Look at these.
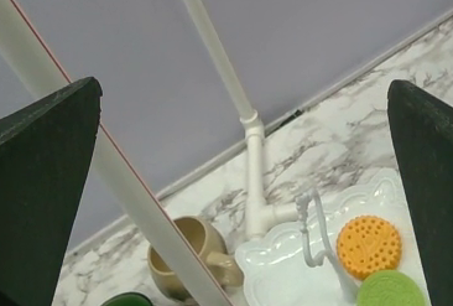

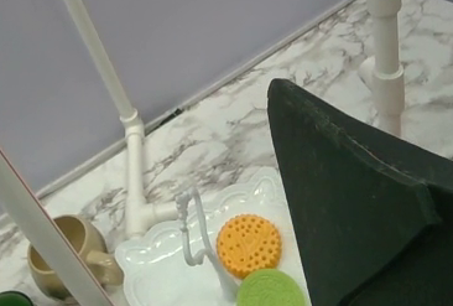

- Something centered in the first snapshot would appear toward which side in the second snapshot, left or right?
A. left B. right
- A.
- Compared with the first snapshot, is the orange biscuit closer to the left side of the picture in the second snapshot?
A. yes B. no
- A.
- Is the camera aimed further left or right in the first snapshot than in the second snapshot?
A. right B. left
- B.
